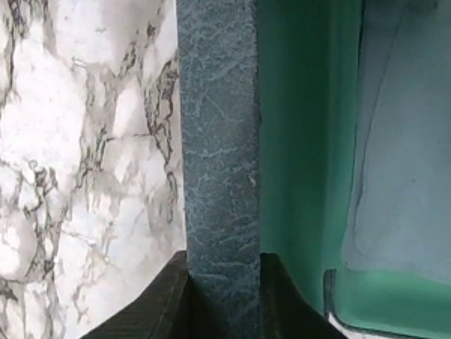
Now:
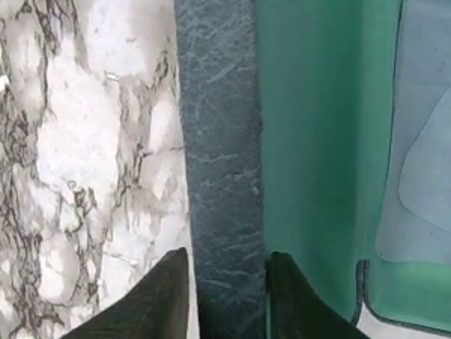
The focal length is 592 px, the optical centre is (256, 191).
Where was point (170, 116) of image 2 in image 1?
[135, 104]
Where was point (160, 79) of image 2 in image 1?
[127, 68]
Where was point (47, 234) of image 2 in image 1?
[5, 211]
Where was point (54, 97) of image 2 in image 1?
[20, 79]
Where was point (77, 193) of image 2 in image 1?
[38, 173]
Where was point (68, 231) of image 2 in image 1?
[27, 209]
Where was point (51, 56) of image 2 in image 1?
[19, 39]
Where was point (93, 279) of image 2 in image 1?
[50, 257]
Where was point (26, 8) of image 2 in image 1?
out of view
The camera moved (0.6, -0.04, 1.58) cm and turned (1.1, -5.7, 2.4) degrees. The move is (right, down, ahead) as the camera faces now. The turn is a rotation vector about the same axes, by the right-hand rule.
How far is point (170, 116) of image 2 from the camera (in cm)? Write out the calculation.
Match in image 1: (135, 104)
Lens distortion: small
Corrected for the turn = (135, 104) rotated by (-1.1, 5.7, -2.4) degrees = (192, 121)
Shift in x = 192 − 170 = 22 px
Pixels from centre = 192 − 256 = -64 px
Depth = (focal length × move right − pixels from centre × move ahead) ÷ shift = (592 × 0.6 − (-64) × 1.58) ÷ 22 = (355.2 − (-101.12)) ÷ 22 = 456.32 ÷ 22 = 20.7 cm
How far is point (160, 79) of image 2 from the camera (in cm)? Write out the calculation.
Match in image 1: (127, 68)
Lens distortion: small
Corrected for the turn = (127, 68) rotated by (-1.1, 5.7, -2.4) degrees = (183, 86)
Shift in x = 183 − 160 = 23 px
Pixels from centre = 183 − 256 = -73 px
Depth = (focal length × move right − pixels from centre × move ahead) ÷ shift = (592 × 0.6 − (-73) × 1.58) ÷ 23 = (355.2 − (-115.34)) ÷ 23 = 470.54 ÷ 23 = 20.5 cm
